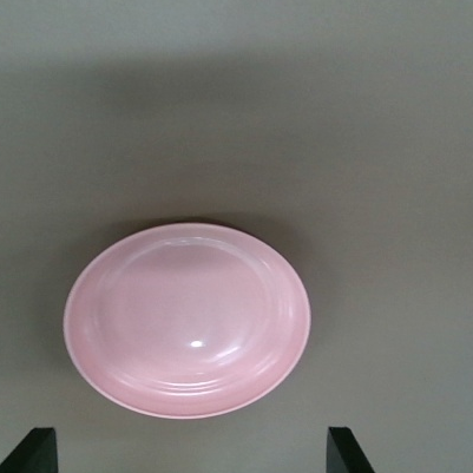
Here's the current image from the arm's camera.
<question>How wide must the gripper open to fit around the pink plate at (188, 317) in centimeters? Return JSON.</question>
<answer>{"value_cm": 19.6}</answer>
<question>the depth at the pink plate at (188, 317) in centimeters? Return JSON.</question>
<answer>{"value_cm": 39.2}</answer>
